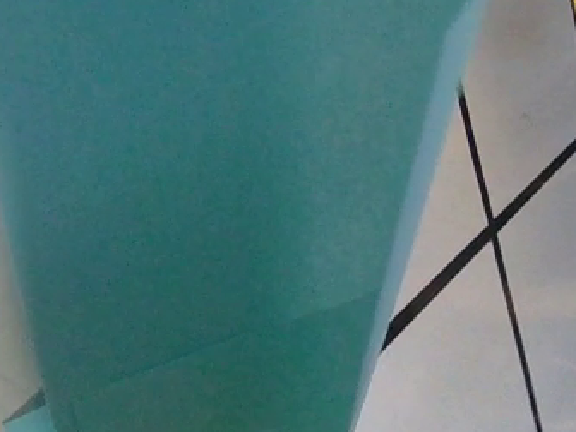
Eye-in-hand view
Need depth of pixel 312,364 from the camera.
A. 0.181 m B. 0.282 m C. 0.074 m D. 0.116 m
D
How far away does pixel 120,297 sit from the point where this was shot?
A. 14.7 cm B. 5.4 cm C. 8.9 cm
C
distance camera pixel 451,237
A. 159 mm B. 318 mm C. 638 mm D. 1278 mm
A
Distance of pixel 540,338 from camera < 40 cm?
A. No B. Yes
B
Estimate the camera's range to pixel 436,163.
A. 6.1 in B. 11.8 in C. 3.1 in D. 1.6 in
A
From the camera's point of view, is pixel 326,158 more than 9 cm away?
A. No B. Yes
B
